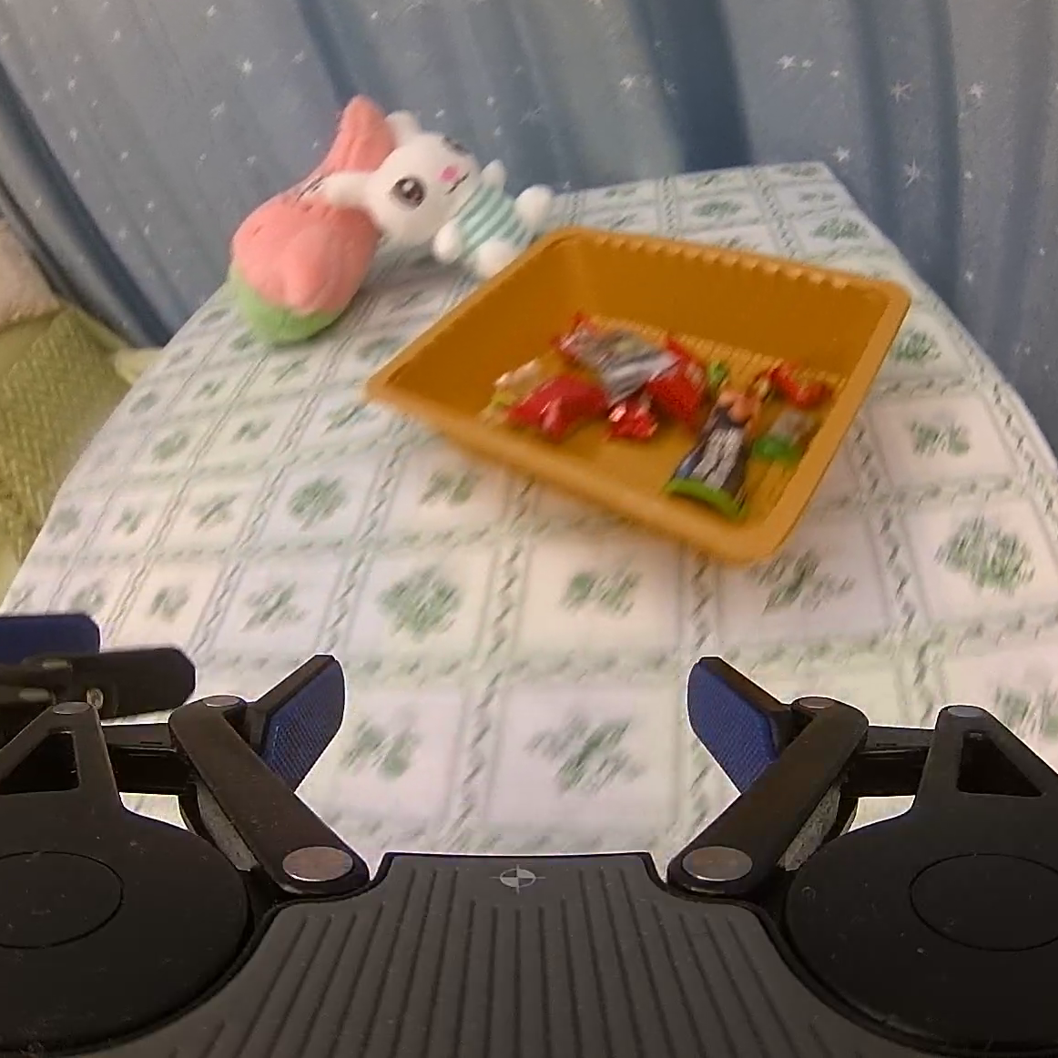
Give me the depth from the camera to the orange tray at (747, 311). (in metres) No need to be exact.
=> About 0.41 metres from the camera.
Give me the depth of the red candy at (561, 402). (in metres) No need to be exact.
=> About 0.40 metres from the camera.
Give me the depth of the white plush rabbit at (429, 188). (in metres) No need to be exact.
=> About 0.54 metres from the camera.
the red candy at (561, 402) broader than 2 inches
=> No.
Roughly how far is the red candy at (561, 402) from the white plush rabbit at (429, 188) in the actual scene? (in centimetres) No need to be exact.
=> I'd say 28 centimetres.
